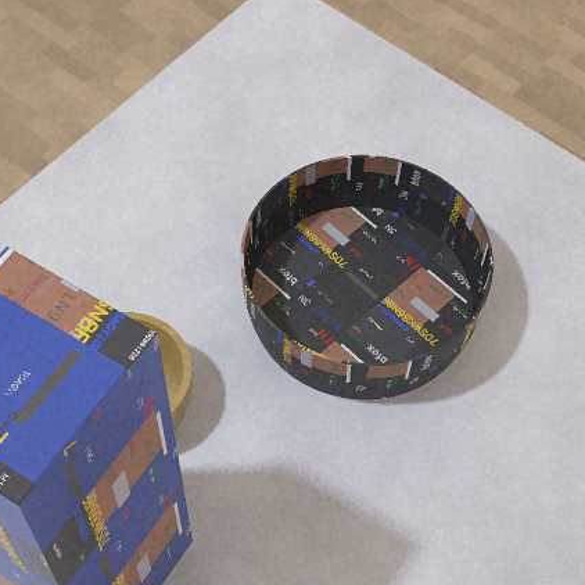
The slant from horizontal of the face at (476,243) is 88°.
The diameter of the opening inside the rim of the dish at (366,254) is 5.3 inches.
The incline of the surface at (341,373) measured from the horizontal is 89°.
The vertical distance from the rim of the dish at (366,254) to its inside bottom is 1.7 inches.
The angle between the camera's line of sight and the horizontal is 58°.
